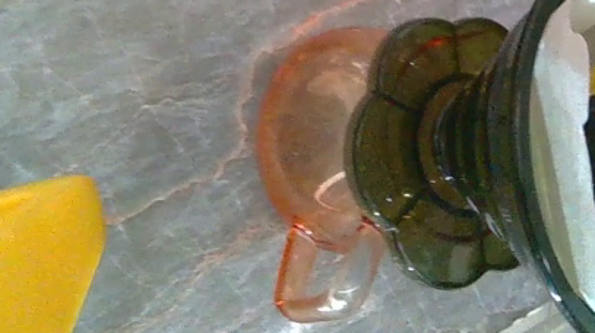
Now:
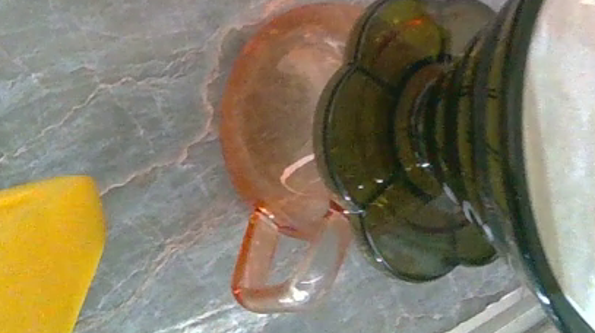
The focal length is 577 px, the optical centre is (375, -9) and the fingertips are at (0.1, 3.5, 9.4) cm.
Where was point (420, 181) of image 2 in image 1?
[444, 194]
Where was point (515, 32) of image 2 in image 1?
[520, 59]
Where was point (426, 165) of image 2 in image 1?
[449, 178]
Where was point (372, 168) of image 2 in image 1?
[399, 184]
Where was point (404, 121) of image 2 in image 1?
[427, 138]
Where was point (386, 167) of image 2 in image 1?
[412, 182]
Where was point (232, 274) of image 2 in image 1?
[273, 286]
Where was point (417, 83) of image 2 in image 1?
[439, 101]
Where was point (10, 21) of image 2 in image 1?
[64, 47]
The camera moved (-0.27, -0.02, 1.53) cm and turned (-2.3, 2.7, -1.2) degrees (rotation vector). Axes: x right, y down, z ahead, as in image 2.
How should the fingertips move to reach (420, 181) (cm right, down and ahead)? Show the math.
In image 1: (444, 194)
Lens distortion: small, but the parallax is too slight for a reliable depth
Depth ≈ 18.4 cm
Right of the camera = (x - centre x) · depth / focal length = (420 - 375) · 18.4 / 577 = 1.4 cm
Down from the camera = (y - centre y) · depth / focal length = (181 - (-9)) · 18.4 / 577 = 6.1 cm
Offset = (right, down, depth) - fingertips = (1.4, 6.1, 18.4) - (0.1, 3.5, 9.4) = (1.3, 2.6, 9.0) cm
Between the fingers? no
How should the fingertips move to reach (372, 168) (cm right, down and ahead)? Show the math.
In image 1: (399, 184)
Lens distortion: small
Corrected for the turn = (399, 184) rotated by (2.3, -2.7, 1.2) degrees = (368, 159)
Shift in y = 159 - 168 = -9 px, too small to triangulate
Depth ≈ 17.5 cm
Right of the camera = (x - centre x) · depth / focal length = (372 - 375) · 17.5 / 577 = -0.1 cm
Down from the camera = (y - centre y) · depth / focal length = (168 - (-9)) · 17.5 / 577 = 5.4 cm
Offset = (right, down, depth) - fingertips = (-0.1, 5.4, 17.5) - (0.1, 3.5, 9.4) = (-0.2, 1.9, 8.1) cm
Between the fingers? no
